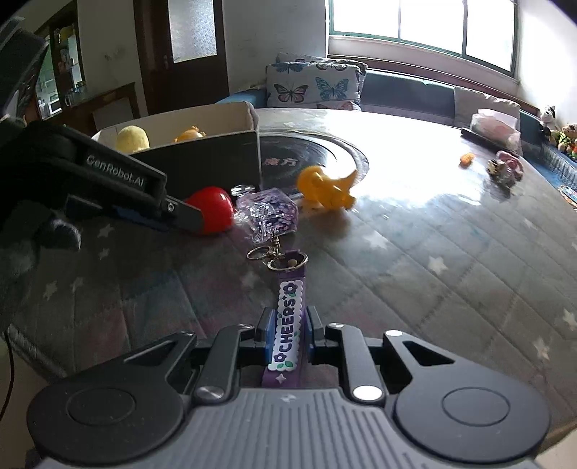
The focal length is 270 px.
Which of pixel column 324, row 194 and pixel column 187, row 100 is at the greater distance from the camera?
Answer: pixel column 187, row 100
In the actual world, pixel column 80, row 320 is how far from the red toy at column 213, row 211?
Answer: 15.9 cm
Distance of the red toy at column 213, row 211 from camera < 10 cm?
Answer: no
